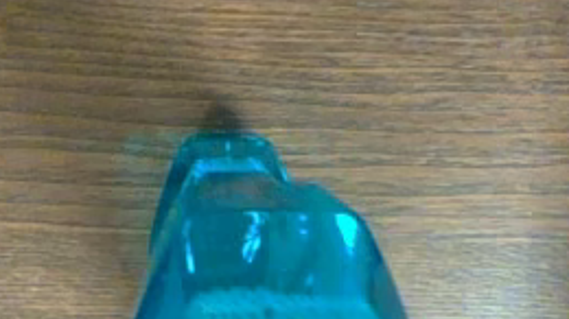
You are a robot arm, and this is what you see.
> In this image, is the point at (309, 81) over 9 cm away from the camera? Answer in JSON.
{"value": true}
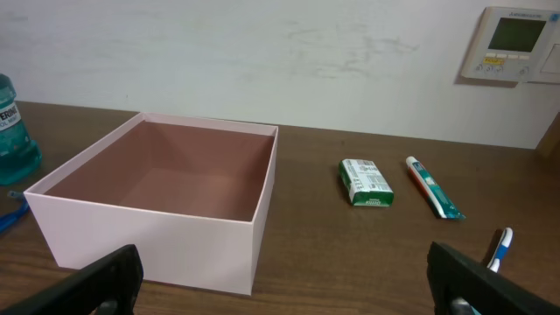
> In this image, is the point at (373, 143) over 40 cm away from the camera? Answer in JSON.
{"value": true}
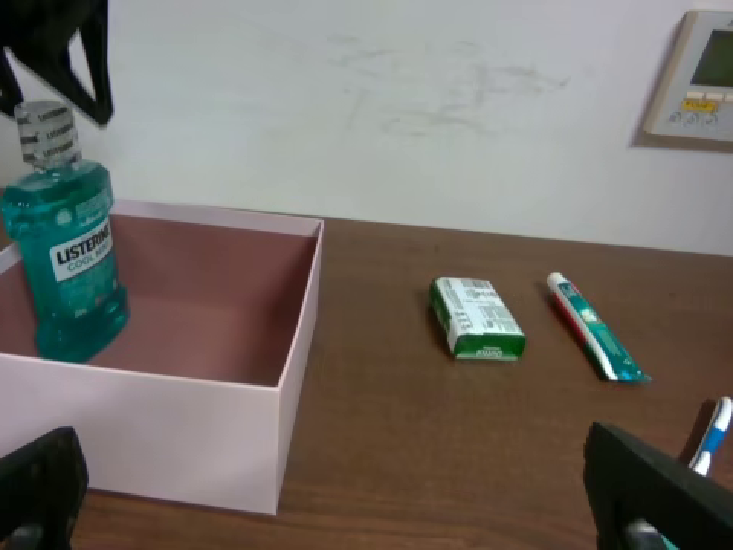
> In this image, is the point at (475, 367) over 30 cm away from the camera? Answer in JSON.
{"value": true}
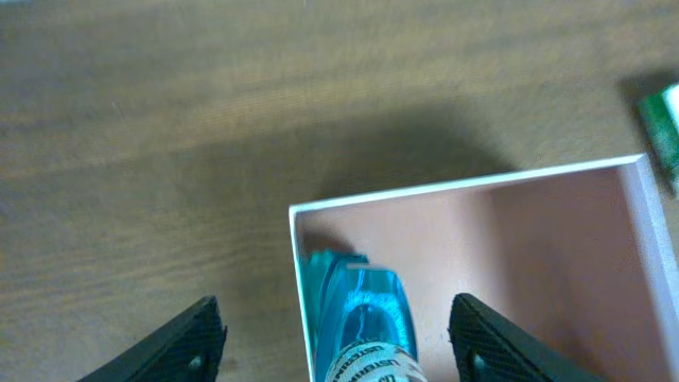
> In this image, is the point at (214, 292) over 20 cm away from the camera? Answer in JSON.
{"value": true}
